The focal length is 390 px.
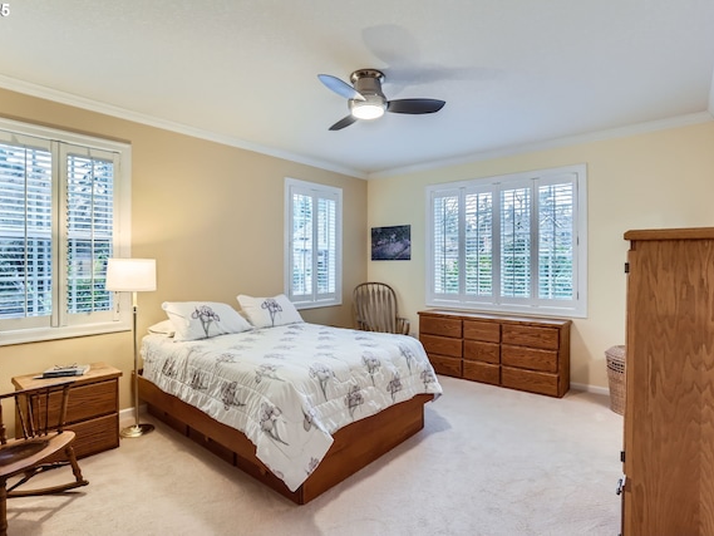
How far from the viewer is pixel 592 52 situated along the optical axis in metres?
2.40

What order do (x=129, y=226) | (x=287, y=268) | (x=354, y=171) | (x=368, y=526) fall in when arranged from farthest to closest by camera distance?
(x=354, y=171), (x=287, y=268), (x=129, y=226), (x=368, y=526)

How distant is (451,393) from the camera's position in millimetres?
3959

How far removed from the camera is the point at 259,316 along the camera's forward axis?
384 centimetres

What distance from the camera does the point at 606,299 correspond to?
3.88 m

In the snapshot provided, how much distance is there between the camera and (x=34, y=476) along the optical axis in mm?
2417

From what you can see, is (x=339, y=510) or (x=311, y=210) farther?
(x=311, y=210)

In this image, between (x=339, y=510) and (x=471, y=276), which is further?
(x=471, y=276)

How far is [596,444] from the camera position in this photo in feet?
9.33

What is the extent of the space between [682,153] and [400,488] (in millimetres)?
3751

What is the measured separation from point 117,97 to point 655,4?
11.6 feet

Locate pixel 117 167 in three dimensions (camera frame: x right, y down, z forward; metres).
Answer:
(-2.02, -0.85, 3.26)

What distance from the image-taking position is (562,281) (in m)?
4.13

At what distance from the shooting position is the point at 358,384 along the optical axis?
2496 millimetres

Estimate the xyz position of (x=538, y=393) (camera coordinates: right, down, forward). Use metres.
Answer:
(1.83, 1.26, 3.91)

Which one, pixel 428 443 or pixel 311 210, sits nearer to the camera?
pixel 428 443

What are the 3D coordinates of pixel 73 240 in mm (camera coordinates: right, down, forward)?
(-2224, -216, 3024)

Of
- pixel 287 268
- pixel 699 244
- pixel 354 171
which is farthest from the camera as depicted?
pixel 354 171

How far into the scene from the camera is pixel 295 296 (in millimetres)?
4744

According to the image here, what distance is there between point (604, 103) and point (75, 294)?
4512 millimetres

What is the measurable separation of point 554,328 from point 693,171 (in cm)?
183

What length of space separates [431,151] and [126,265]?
3.39 meters

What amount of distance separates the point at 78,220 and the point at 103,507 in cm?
210
